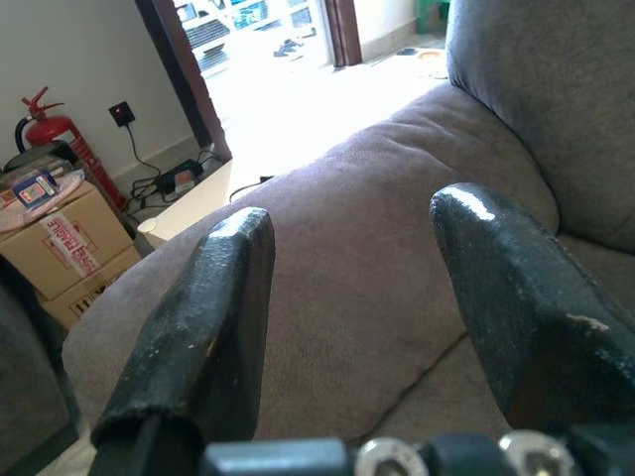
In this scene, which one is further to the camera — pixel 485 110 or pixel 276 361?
pixel 485 110

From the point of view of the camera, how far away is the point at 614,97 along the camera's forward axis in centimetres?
43.3

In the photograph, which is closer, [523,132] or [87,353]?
[87,353]

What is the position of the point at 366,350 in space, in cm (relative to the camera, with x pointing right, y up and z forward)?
(4.8, -10.8, 37.0)

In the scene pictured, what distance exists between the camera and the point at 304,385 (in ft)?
1.128

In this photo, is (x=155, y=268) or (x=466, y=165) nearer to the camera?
(x=155, y=268)

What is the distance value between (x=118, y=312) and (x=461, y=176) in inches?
15.83

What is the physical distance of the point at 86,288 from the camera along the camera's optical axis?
100.2 centimetres

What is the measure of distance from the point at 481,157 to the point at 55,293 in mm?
983

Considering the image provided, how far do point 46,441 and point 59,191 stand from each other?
561 millimetres

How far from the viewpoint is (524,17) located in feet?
1.564

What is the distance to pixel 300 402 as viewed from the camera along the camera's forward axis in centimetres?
34.0

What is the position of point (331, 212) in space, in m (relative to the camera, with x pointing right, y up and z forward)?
(0.018, 0.023, 0.425)

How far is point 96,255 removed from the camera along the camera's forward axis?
99.3 centimetres

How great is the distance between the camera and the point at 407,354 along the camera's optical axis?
39.0 centimetres

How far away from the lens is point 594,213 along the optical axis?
1.580 ft

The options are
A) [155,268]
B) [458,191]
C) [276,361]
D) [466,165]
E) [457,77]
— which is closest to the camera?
[458,191]

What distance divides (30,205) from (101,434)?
3.428ft

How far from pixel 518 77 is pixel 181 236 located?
1.488 ft

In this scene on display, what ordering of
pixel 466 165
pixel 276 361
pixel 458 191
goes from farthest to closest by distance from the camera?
pixel 466 165 > pixel 276 361 > pixel 458 191

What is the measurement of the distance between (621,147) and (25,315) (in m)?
1.090

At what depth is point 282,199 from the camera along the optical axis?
448 mm

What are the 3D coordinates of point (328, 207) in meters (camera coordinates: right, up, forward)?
(0.015, 0.028, 0.429)
